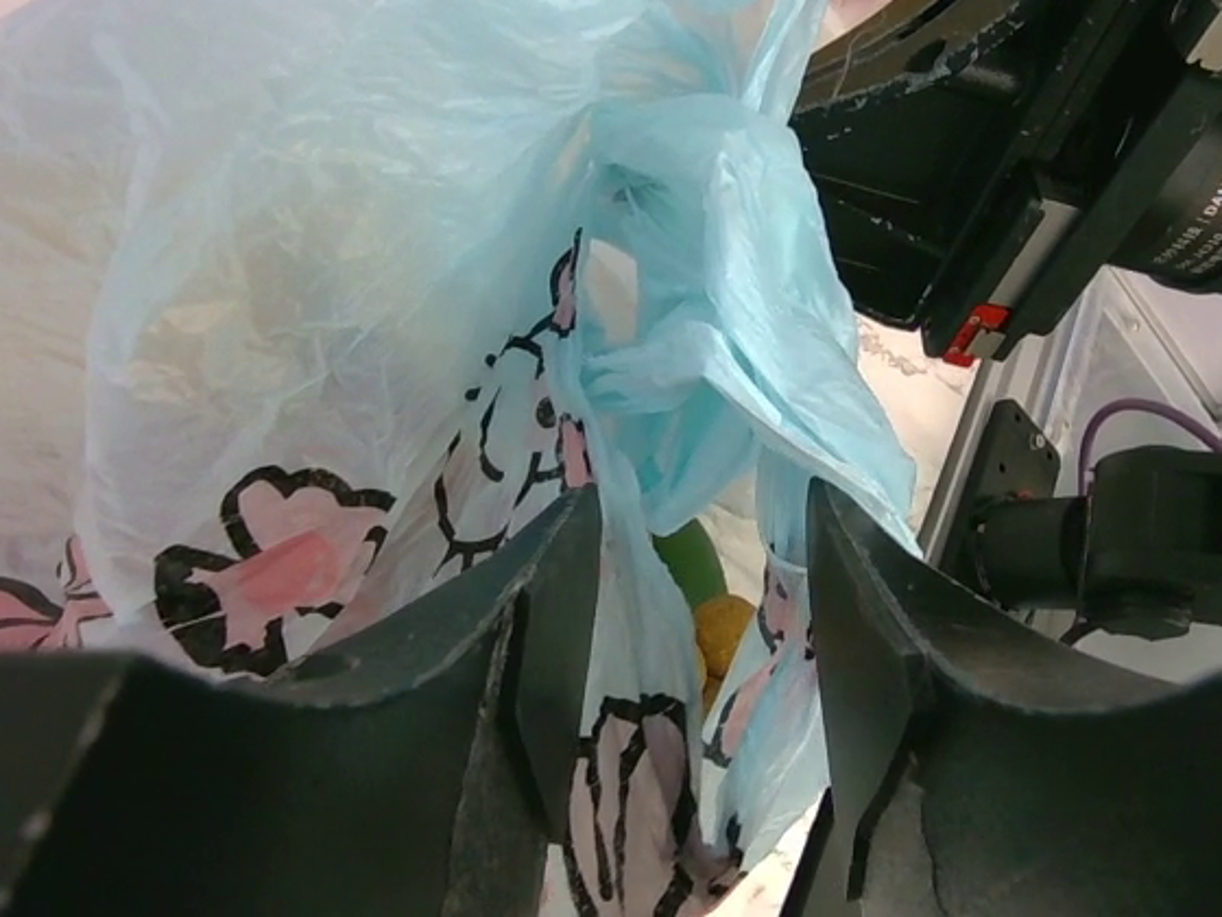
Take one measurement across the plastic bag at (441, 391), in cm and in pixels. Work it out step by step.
True size: about 12.1 cm
Edges: (86, 391), (867, 391)
Apparent size = 867 - 86 = 781 px
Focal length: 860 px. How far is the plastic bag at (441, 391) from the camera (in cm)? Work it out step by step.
Depth = focal length * true size / apparent size = 860 * 12.1 / 781 = 13.3 cm
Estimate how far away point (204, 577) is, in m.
0.143
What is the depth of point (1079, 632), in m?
0.455
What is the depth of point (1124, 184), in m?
0.164
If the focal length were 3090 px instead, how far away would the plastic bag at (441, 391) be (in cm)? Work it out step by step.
Depth = focal length * true size / apparent size = 3090 * 12.1 / 781 = 47.9 cm
